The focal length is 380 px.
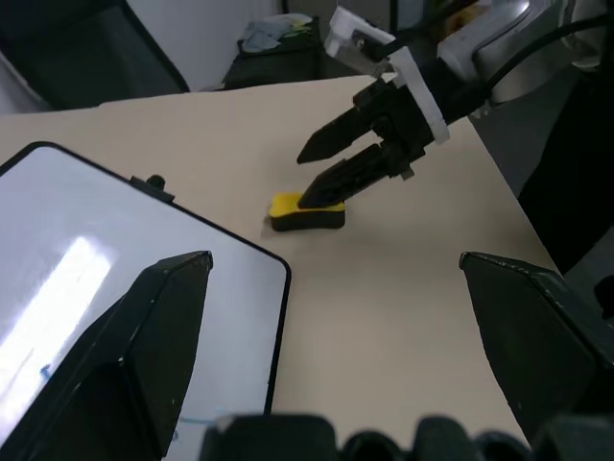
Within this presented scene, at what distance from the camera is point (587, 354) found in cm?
6.0

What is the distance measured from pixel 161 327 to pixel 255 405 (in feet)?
0.56

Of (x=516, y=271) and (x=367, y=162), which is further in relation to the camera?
(x=367, y=162)

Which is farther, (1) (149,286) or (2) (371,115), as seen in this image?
(2) (371,115)

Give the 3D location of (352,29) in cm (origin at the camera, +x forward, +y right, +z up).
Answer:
(25.4, 3.1, 13.8)

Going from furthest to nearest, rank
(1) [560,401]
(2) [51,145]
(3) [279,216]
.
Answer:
(3) [279,216]
(2) [51,145]
(1) [560,401]

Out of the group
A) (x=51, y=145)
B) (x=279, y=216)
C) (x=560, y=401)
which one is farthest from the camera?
(x=279, y=216)

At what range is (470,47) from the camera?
26.0 centimetres

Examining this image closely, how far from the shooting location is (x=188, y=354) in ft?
0.28

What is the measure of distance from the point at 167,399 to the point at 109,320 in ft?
0.06

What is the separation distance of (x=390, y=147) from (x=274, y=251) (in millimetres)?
132

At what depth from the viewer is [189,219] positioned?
264 mm

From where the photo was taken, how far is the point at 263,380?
23.0 centimetres

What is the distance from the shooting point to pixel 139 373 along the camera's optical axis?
62 mm

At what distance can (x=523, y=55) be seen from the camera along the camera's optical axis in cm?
25.0

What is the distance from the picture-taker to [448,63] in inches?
10.28

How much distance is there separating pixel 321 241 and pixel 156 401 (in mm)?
273

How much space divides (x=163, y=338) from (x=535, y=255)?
31.9cm

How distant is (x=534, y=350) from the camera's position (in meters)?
0.07

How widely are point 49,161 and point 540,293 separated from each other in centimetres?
26.5

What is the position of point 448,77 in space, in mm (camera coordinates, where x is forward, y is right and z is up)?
(262, 99, 109)

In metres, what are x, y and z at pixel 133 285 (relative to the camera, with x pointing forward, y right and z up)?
(0.072, -0.033, -0.010)

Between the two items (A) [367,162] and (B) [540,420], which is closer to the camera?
(B) [540,420]
